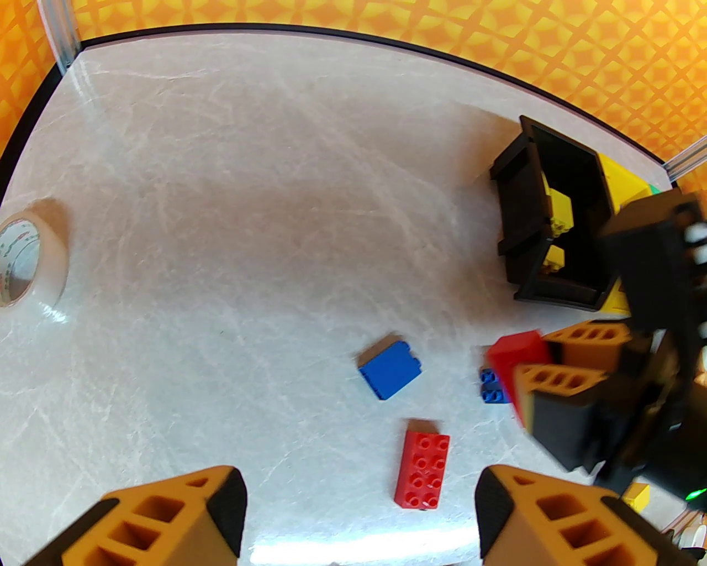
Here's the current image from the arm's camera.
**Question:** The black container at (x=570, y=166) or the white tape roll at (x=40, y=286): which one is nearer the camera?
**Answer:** The white tape roll.

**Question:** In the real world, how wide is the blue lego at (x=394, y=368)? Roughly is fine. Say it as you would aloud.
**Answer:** Four centimetres.

